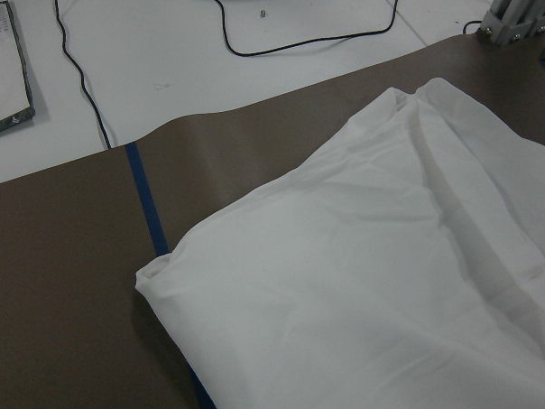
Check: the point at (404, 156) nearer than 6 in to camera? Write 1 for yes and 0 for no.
0
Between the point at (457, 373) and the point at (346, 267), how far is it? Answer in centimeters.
9.7
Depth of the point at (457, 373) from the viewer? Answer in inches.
10.5
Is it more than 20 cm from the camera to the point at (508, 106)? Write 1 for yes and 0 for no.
1
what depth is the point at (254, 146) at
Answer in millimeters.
370
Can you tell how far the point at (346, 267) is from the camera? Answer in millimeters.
311
